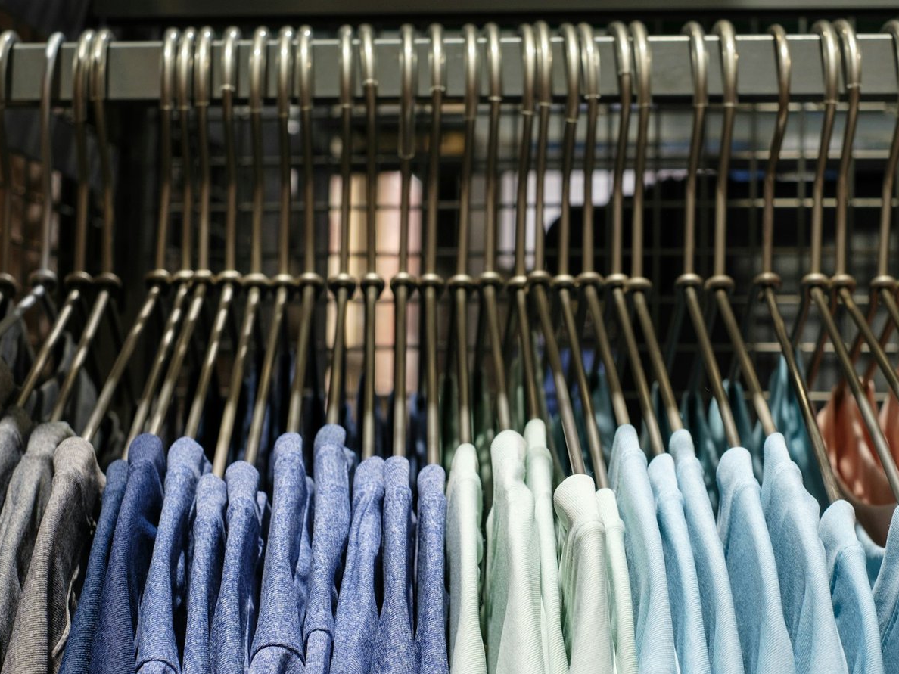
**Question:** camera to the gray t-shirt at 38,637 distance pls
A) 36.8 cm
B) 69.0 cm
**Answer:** B

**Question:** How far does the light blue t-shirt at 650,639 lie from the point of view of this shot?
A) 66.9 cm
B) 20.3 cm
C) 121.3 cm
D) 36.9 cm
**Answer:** A

